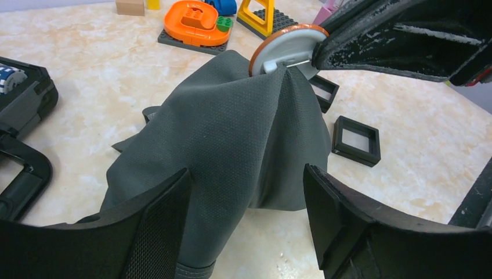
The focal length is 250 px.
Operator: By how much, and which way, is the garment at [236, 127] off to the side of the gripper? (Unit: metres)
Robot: 0.006m left
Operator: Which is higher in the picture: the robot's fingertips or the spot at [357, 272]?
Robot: the robot's fingertips
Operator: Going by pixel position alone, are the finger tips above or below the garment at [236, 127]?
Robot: below
